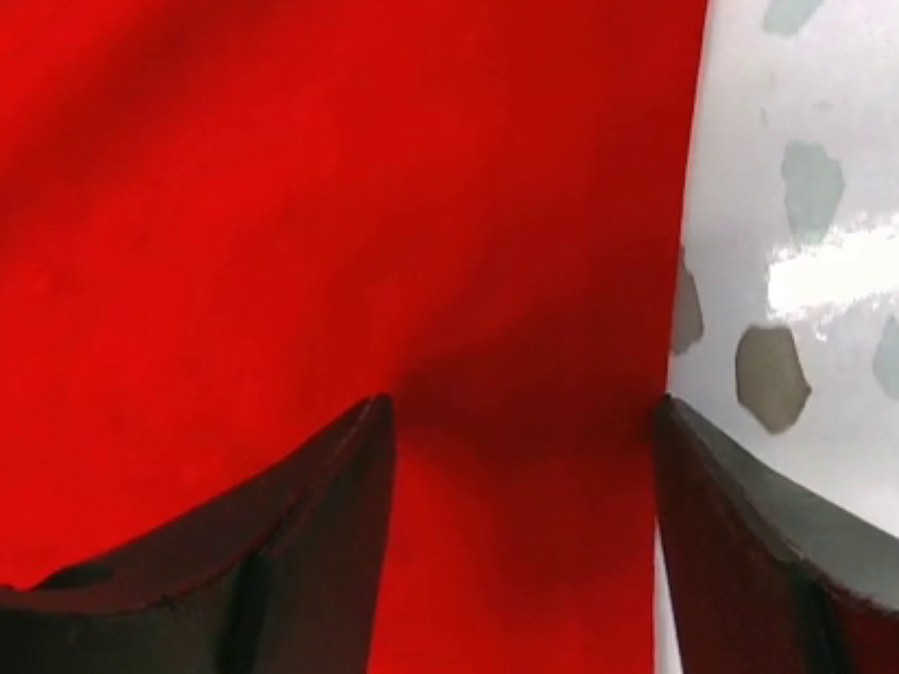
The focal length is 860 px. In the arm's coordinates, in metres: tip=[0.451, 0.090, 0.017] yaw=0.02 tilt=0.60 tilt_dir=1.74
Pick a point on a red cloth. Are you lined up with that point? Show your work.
Red cloth: at (245, 105)
Spot straight below the gripper: (522, 411)
Error right in the picture ≈ -0.044 m
Error up in the picture ≈ 0.053 m
Picture right, in the arm's axes = (cos(yaw), sin(yaw)) = (cos(0.02), sin(0.02)) = (1.000, 0.020)
Picture up, in the arm's axes = (-sin(yaw), cos(yaw)) = (-0.020, 1.000)
Move = error right × picture right + error up × picture up = -0.044 × (1.000, 0.020) + 0.053 × (-0.020, 1.000) = (-0.045, 0.052) m
New position = tip + move = (0.451, 0.090) + (-0.045, 0.052) = (0.406, 0.142) m
Distance to move = √((-0.045)² + 0.052²) = 0.069 m
Lined up (within 0.02 m)? 0.069 ≥ 0.02, so no
